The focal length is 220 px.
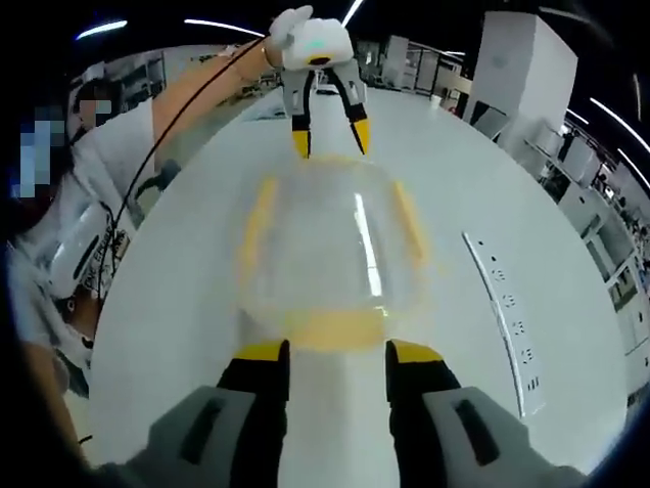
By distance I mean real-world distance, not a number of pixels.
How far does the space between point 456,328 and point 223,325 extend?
0.26m

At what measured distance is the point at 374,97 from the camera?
1014mm

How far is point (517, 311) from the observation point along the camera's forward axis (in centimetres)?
20.0

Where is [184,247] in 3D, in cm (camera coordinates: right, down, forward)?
(-20.5, 0.3, 26.7)

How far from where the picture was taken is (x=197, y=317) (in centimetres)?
20.1

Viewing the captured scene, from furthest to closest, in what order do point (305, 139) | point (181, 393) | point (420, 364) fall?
point (305, 139) > point (181, 393) > point (420, 364)

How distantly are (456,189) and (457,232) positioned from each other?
0.469 ft

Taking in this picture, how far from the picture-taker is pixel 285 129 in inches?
22.11

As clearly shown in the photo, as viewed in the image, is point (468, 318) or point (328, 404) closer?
point (328, 404)

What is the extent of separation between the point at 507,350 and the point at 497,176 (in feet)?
1.74

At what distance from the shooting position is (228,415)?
47mm

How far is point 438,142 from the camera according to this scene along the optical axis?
1.881 feet

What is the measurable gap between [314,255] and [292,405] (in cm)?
16.7

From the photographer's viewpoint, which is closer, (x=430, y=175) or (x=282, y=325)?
(x=282, y=325)

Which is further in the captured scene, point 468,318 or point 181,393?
point 468,318

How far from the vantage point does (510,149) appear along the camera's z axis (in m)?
1.67

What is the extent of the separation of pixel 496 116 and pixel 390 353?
177.8 centimetres

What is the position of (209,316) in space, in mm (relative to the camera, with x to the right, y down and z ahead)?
(-129, 78, 203)

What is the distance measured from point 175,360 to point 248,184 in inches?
12.03

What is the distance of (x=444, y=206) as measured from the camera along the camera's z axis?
341 mm

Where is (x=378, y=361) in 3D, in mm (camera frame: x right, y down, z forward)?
(50, 112, 180)

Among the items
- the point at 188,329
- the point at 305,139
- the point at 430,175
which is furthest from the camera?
the point at 430,175

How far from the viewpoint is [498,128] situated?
0.92 m
